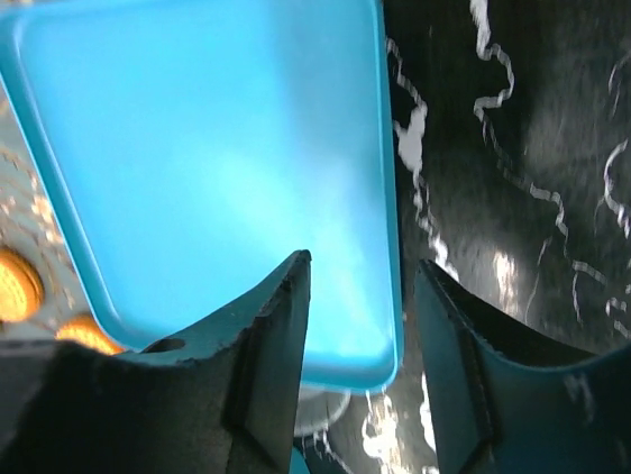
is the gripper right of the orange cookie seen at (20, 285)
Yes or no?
Yes.

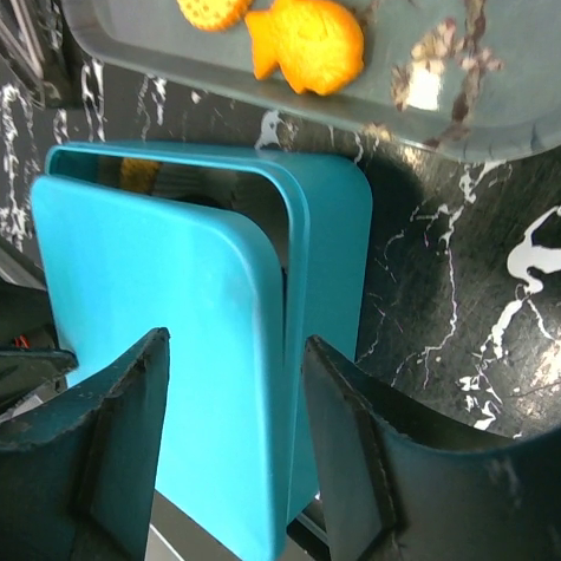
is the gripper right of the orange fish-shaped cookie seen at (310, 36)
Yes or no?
No.

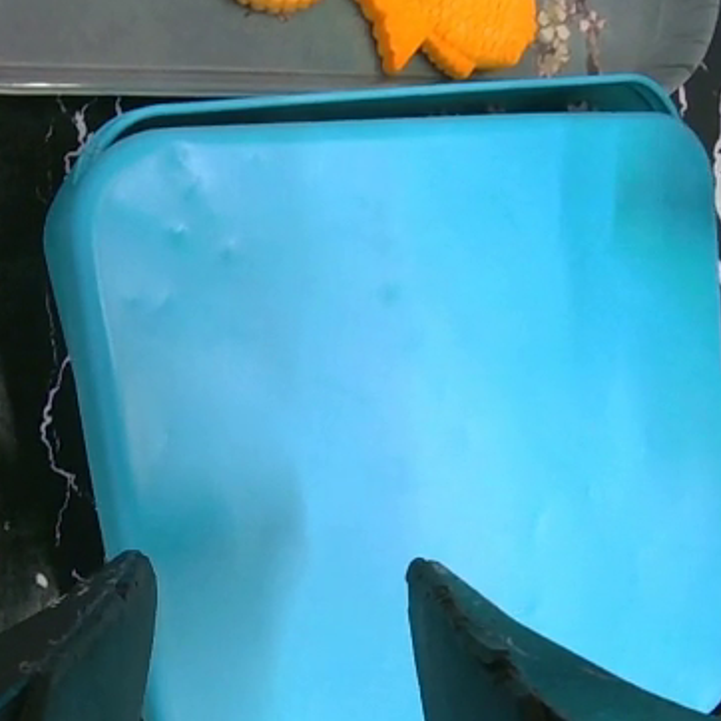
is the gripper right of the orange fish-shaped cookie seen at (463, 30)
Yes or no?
No.

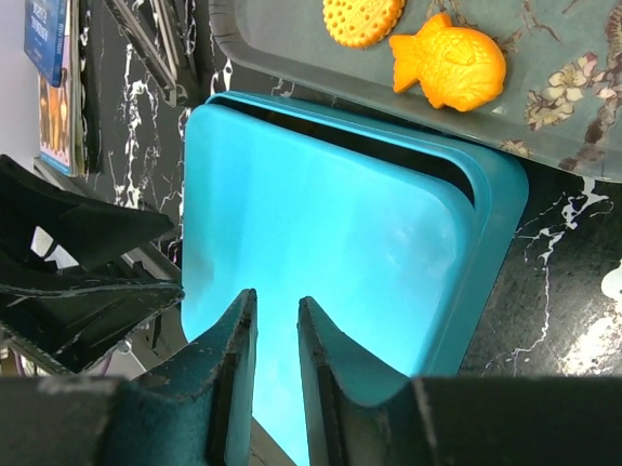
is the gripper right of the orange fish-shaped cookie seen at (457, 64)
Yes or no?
No.

